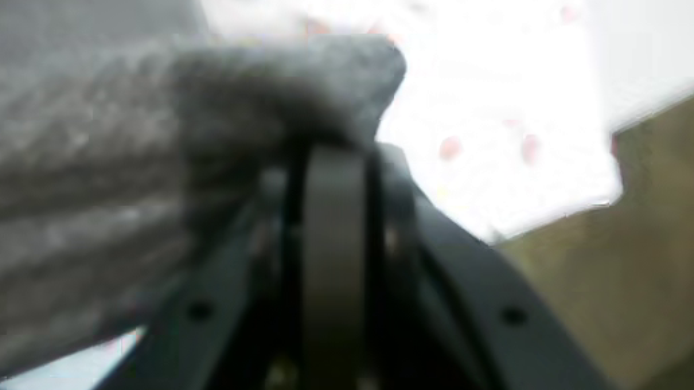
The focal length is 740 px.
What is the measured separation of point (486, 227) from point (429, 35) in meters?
0.059

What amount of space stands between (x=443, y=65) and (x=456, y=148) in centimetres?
2.4

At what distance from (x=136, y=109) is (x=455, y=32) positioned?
10.4 centimetres

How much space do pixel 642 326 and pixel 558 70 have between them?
1.177 metres

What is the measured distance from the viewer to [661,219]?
121.6 cm

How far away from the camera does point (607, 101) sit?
0.231 metres

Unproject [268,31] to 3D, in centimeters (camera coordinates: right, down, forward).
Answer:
(-2.0, -4.1, 19.0)

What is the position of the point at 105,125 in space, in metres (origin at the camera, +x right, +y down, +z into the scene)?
(-0.042, -0.012, 0.132)

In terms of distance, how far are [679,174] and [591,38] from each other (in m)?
1.088

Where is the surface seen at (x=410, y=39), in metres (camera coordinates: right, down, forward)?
(0.017, -0.041, 0.202)

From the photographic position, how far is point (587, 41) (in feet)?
0.712

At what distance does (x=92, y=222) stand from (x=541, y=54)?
13.6 centimetres

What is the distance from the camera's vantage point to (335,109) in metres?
0.119

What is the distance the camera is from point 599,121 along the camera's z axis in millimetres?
223

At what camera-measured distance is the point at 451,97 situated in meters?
0.210

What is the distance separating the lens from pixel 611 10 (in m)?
0.224

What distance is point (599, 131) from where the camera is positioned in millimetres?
224

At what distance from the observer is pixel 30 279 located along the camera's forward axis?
13.8 cm
